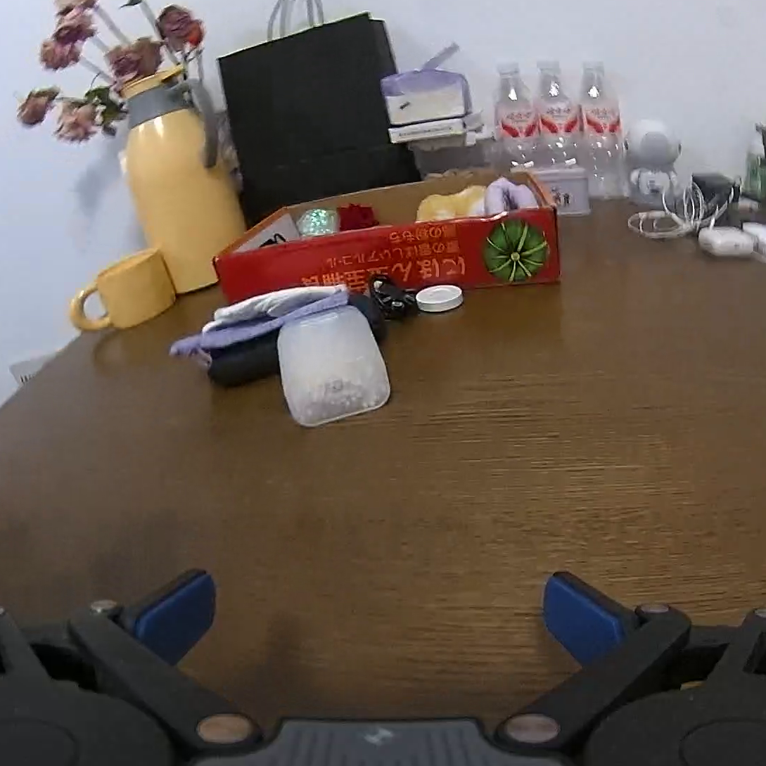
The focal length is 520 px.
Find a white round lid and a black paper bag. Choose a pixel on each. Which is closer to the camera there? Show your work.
White round lid: pixel (438, 298), depth ≈ 43.3 cm
Black paper bag: pixel (316, 114), depth ≈ 62.7 cm
Comparison: 43.3 < 62.7
Closer to the camera: white round lid
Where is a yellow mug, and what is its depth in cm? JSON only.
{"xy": [126, 290], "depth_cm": 57.9}
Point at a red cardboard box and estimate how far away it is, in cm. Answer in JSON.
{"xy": [399, 258], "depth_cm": 45.0}
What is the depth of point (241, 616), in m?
0.224
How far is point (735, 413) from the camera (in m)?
0.260
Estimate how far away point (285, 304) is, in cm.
39.0
